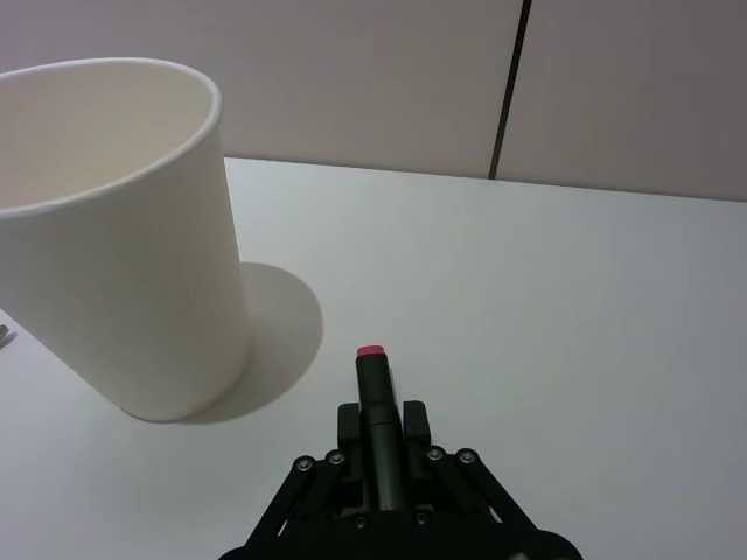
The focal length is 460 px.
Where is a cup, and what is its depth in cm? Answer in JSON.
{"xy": [128, 268], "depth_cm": 13.6}
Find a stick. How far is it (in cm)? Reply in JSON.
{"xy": [375, 403], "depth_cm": 16.0}
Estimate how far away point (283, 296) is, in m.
0.241
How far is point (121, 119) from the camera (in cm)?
16.8
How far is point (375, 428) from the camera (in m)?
0.154
